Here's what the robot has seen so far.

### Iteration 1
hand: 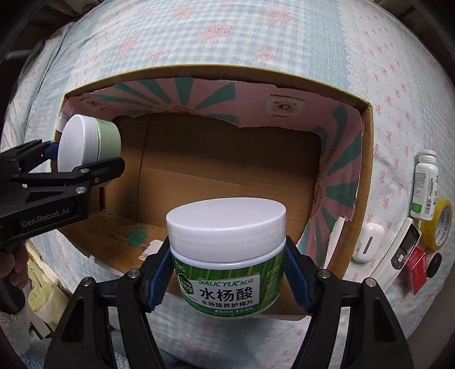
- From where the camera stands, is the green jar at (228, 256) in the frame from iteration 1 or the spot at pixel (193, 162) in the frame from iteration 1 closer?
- The green jar at (228, 256) in the frame from iteration 1
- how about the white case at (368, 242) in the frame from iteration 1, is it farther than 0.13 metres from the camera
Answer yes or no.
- Yes

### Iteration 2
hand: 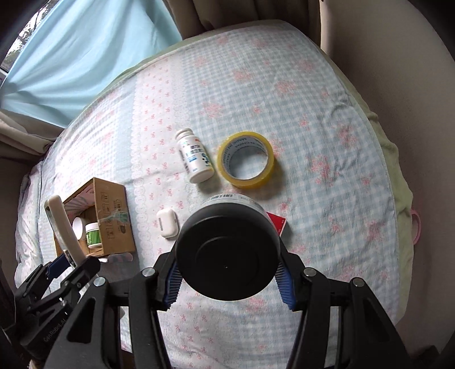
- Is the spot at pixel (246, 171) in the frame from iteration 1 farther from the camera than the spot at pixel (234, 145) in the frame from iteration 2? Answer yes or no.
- No
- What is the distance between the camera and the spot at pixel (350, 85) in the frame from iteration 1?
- 0.156 metres
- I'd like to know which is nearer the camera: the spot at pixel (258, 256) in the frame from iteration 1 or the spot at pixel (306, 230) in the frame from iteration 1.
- The spot at pixel (258, 256) in the frame from iteration 1
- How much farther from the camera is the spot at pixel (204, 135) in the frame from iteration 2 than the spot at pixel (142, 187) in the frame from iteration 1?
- 0.167 metres
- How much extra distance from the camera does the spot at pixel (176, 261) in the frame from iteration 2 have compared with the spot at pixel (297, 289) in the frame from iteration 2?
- 0.021 metres
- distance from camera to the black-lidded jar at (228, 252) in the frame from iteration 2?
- 0.082 metres
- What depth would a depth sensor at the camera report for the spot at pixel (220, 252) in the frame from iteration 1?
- 0.070 metres
